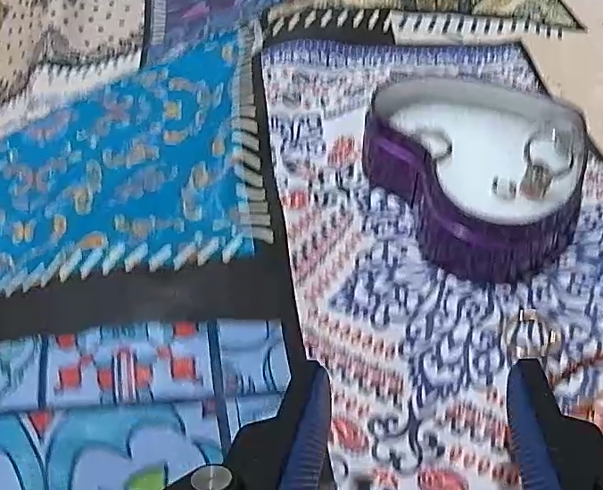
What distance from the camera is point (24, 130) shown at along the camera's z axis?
0.294 metres

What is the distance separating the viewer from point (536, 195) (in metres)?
0.200

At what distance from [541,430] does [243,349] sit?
128 millimetres

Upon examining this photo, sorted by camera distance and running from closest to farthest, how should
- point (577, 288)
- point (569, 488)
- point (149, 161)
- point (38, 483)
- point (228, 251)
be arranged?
point (569, 488), point (38, 483), point (577, 288), point (228, 251), point (149, 161)

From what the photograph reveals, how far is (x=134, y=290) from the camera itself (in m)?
0.209

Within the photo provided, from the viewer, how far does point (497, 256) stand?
192 mm

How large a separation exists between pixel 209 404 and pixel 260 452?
0.322ft

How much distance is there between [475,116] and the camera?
242 mm

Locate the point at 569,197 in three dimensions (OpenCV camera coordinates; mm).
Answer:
(101, -18, 191)

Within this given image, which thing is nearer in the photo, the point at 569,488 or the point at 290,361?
the point at 569,488

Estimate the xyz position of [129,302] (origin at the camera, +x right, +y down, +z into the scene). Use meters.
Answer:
(-0.067, 0.022, 0.205)

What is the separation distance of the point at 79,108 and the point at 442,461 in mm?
273

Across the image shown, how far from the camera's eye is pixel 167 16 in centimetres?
54.2

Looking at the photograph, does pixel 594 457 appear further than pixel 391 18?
No

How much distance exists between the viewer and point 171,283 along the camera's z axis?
212 millimetres

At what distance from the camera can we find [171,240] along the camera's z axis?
232mm

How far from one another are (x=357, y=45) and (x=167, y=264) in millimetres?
183

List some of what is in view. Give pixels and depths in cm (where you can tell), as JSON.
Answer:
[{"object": "loose ring", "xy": [532, 333]}, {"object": "purple heart-shaped tin", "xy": [480, 235], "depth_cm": 18.7}, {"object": "patchwork-covered bed", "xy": [135, 163], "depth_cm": 28.1}]
